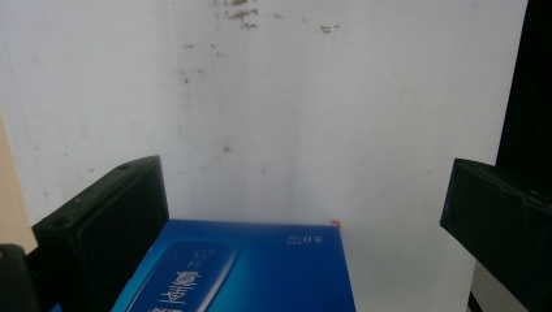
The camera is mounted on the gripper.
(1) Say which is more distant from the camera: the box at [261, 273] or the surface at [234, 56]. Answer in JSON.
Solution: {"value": "surface at [234, 56]"}
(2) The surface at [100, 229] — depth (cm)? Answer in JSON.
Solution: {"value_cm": 6.3}
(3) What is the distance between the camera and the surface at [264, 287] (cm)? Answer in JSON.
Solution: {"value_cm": 20.7}
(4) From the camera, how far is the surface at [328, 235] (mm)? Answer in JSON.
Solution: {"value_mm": 277}
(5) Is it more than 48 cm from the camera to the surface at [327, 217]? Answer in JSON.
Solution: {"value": false}
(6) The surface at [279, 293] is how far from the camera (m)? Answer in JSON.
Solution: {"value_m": 0.202}
